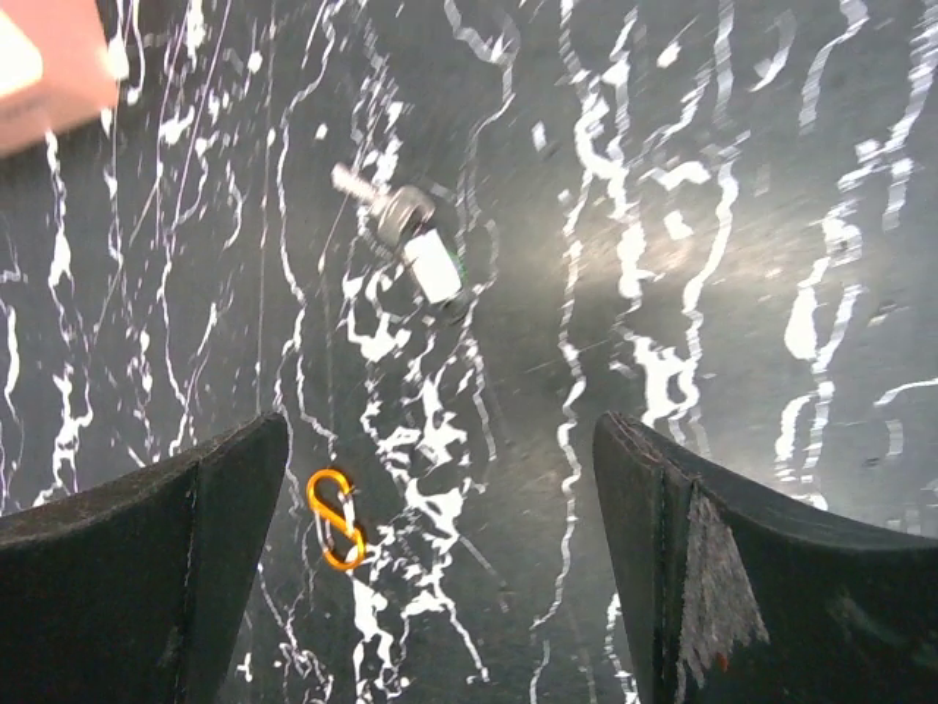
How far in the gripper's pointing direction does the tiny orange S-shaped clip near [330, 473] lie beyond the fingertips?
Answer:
56 mm
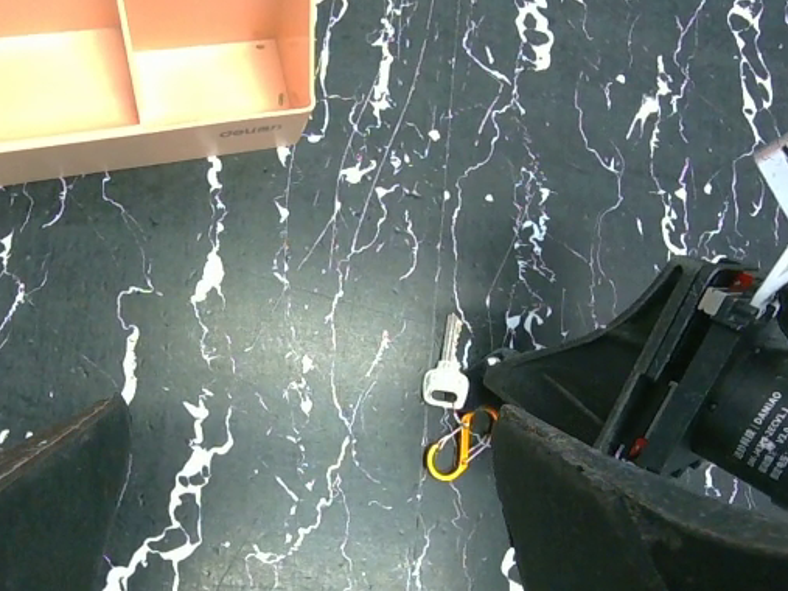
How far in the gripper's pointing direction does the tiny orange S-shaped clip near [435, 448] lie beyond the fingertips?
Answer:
89 mm
